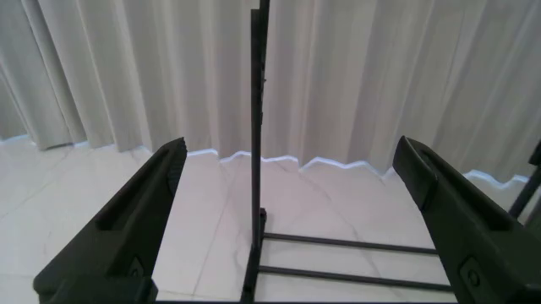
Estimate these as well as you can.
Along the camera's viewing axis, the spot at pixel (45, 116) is 138 cm out.
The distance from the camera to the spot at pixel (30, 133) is 140 cm.
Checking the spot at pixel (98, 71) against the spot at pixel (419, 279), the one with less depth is the spot at pixel (419, 279).
